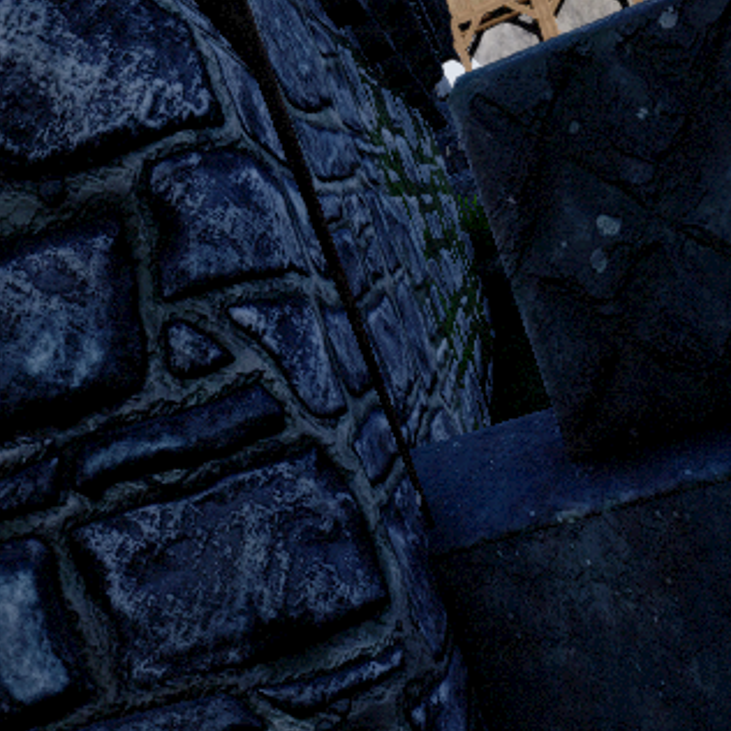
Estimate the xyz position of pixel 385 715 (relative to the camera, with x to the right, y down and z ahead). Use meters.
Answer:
(0.04, 0.63, 1.40)

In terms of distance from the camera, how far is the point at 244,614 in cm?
140

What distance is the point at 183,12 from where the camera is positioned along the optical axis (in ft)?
4.35

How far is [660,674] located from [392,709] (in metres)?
0.60

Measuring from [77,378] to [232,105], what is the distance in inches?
22.6

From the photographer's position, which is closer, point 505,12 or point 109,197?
point 109,197

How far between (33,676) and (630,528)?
1.22m

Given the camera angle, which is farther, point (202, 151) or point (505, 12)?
point (505, 12)

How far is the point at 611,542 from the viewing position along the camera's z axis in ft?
5.10

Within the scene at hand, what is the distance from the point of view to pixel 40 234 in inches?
52.7

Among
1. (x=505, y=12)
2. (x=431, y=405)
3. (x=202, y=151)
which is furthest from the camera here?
(x=505, y=12)

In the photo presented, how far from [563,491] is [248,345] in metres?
0.82

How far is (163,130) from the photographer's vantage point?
1.27 m

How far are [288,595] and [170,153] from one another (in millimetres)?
815

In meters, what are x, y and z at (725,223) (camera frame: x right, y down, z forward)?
(0.82, -0.33, 1.64)

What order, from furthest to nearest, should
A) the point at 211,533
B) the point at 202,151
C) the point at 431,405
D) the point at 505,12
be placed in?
the point at 505,12 > the point at 431,405 > the point at 211,533 > the point at 202,151

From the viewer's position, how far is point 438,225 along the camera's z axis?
599cm

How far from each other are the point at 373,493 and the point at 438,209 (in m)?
5.28

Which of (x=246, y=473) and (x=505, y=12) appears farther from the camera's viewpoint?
(x=505, y=12)

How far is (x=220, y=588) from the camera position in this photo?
4.59ft

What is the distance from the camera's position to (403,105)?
253 inches

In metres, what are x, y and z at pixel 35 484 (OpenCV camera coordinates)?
(-0.62, 0.22, 1.44)

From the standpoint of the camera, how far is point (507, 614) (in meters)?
1.63
